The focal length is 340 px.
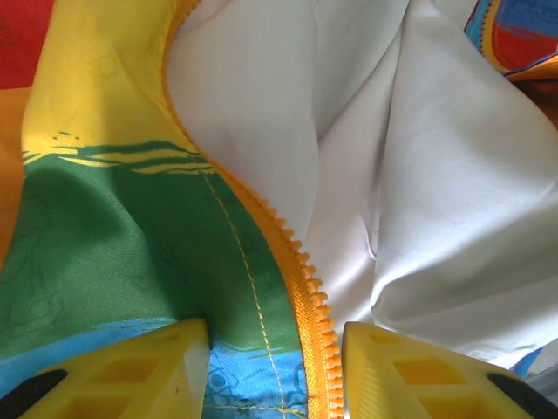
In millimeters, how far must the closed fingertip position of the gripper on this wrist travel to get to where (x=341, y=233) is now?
77

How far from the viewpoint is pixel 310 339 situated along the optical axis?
0.087 metres

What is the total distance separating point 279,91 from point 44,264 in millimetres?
88

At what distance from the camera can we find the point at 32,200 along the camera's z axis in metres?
0.093

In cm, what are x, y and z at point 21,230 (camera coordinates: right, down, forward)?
(-6.9, 0.5, 9.2)

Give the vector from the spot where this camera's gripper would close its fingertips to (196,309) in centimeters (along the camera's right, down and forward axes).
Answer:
(-2.1, -0.8, -0.2)

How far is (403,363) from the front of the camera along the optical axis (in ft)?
0.235

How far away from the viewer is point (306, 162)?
0.123 meters

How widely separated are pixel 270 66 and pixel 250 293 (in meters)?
0.075

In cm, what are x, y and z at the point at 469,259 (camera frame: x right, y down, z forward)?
(8.4, 2.0, 14.5)

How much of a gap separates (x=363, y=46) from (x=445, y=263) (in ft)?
0.332

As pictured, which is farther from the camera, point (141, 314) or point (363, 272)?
point (363, 272)

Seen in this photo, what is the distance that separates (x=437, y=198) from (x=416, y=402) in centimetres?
10.4

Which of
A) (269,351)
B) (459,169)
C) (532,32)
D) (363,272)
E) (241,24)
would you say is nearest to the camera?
(269,351)

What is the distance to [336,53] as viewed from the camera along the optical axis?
14.8 cm

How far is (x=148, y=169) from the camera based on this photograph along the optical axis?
9.1 centimetres

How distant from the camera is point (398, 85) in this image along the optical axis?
0.490ft

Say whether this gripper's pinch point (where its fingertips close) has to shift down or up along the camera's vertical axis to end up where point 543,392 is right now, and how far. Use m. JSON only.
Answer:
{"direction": "down", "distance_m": 0.092}

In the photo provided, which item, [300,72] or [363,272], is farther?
[363,272]

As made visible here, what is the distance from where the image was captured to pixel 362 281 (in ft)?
0.539

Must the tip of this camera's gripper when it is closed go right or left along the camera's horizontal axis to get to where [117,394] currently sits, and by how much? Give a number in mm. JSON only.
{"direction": "left", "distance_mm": 28}

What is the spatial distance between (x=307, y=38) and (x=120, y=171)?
79mm

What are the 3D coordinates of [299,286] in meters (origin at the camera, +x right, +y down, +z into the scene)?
(0.007, 0.019, 0.087)

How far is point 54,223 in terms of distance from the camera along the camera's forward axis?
0.302 ft

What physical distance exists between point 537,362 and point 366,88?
8.99 inches

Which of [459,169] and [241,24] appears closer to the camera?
[241,24]

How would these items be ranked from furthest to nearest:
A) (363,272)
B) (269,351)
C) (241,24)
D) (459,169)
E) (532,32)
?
1. (532,32)
2. (363,272)
3. (459,169)
4. (241,24)
5. (269,351)
